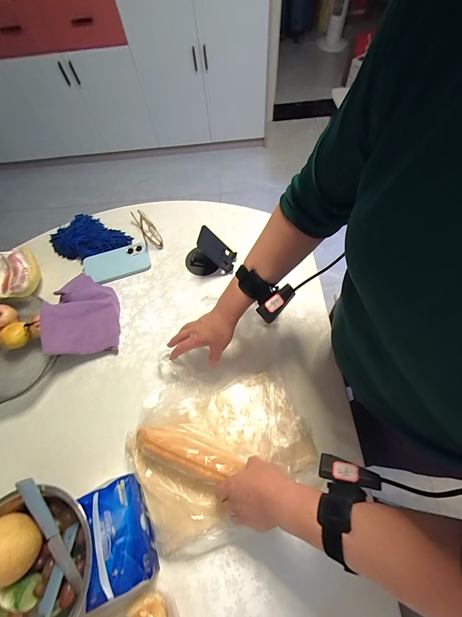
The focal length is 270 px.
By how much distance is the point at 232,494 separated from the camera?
392 millimetres

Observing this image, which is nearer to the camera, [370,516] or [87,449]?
[370,516]

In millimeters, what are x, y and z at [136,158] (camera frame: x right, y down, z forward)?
(-694, -1106, 2008)

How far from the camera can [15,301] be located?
2.104 ft

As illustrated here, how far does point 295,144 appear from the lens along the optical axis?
79.08 inches

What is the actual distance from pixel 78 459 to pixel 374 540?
522 mm

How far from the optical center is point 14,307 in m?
0.633

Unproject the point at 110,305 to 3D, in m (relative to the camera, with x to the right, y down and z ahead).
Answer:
(-0.282, -0.008, 0.638)

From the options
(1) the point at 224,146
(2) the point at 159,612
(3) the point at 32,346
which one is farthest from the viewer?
(1) the point at 224,146

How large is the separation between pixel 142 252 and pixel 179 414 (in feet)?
1.410

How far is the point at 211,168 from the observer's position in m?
1.915

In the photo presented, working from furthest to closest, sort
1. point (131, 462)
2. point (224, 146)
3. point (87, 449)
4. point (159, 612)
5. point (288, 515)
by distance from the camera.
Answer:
1. point (224, 146)
2. point (87, 449)
3. point (131, 462)
4. point (159, 612)
5. point (288, 515)

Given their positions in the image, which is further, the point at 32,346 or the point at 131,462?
the point at 32,346

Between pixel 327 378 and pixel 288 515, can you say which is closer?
pixel 288 515

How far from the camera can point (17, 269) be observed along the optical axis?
0.651 m

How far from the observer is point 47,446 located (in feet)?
1.777

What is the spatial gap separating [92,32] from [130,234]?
1430mm

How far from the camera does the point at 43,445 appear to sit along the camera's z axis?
541 mm

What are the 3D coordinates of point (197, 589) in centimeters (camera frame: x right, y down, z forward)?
(-5.3, 43.7, 42.5)

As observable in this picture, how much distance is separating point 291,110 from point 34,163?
192.6cm

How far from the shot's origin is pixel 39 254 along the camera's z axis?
0.737 metres

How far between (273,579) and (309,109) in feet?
8.481

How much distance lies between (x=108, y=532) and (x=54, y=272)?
1.995 feet
